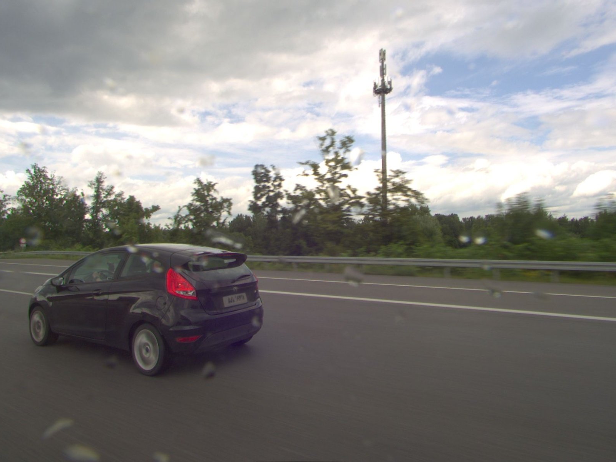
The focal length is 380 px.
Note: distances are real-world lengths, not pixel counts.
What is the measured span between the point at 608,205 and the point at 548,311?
48.6ft

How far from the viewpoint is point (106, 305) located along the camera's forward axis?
4.55m

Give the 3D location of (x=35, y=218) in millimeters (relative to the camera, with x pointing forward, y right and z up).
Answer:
(58215, -42700, 1859)

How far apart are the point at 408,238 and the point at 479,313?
792 inches

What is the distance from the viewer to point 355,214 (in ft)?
88.8

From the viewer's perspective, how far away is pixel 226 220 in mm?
39564

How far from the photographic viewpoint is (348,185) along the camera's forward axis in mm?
27249

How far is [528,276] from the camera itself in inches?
639

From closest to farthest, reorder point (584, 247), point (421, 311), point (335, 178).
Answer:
point (421, 311)
point (584, 247)
point (335, 178)

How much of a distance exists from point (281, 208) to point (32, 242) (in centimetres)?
4813

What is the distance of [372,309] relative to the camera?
8.52 metres

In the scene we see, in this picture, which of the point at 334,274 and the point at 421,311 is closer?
the point at 421,311

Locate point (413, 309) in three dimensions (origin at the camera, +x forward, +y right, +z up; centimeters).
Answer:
(850, 235, -169)

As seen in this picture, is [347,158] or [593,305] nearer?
[593,305]

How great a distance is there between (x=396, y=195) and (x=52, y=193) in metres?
59.1

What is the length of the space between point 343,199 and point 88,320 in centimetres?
2405

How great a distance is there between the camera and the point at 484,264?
16.0 meters

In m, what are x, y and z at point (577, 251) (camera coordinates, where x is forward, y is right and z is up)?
(17.15, 12.00, -0.90)

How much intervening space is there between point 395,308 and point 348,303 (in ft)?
4.34

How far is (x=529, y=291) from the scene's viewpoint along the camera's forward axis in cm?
1194

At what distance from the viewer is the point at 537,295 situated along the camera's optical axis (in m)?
10.9

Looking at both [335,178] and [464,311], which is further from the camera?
[335,178]

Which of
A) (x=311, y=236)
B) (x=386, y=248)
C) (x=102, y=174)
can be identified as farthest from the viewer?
(x=102, y=174)
